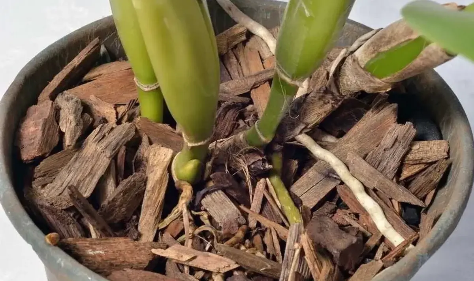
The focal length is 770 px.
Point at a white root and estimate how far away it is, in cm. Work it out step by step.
Position in the image: (355, 188)
Endpoints: (303, 133), (410, 246)
Size in the image = √((410 - 303)² + (246 - 133)²) = 156 px
Actual size ≈ 5.1 cm
Depth = focal length × actual size / size in the image = 770 × 5.1 / 156 = 25.2 cm
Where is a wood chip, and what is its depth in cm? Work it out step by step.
Position in the image: (341, 150)
Endpoints: (300, 197), (396, 104)
Size in the image = √((396 - 300)² + (197 - 104)²) = 134 px
Actual size ≈ 4.6 cm
Depth = focal length × actual size / size in the image = 770 × 4.6 / 134 = 26.4 cm
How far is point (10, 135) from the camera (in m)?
0.253
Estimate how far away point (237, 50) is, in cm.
30.4
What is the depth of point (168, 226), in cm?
25.2
